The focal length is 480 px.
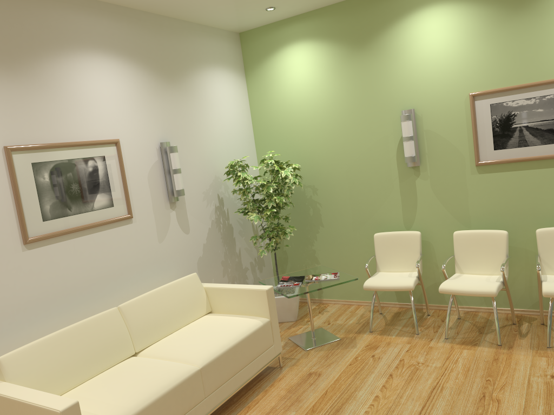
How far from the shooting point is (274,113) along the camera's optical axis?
5714mm

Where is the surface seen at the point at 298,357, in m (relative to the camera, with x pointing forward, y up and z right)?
(4.38, -1.38, 0.20)

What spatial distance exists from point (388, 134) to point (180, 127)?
2152 millimetres

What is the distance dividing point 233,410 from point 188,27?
3.74 m

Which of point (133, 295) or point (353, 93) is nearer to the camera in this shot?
point (133, 295)

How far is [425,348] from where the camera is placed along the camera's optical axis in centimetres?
422

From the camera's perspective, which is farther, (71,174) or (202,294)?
(202,294)

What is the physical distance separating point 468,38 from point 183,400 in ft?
13.0

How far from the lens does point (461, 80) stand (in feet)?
15.1

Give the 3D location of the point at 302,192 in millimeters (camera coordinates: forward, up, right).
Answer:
(5700, 177, 299)

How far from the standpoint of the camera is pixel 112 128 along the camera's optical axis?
411 centimetres

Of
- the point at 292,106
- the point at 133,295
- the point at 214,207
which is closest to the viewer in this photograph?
the point at 133,295

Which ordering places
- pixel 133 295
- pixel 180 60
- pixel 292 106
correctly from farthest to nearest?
1. pixel 292 106
2. pixel 180 60
3. pixel 133 295

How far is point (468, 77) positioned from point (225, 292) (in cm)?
305

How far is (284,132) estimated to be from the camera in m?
5.69

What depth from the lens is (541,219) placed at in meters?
4.44

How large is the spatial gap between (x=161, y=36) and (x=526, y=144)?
3585 mm

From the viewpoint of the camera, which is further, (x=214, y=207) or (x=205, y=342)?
(x=214, y=207)

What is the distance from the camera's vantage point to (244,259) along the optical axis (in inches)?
221

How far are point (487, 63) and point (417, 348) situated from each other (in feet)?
8.82

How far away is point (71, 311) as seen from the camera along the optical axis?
3684 millimetres

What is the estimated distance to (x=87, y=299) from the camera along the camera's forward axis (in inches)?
150

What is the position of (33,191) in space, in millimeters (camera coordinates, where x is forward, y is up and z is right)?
(3474, 116, -1765)
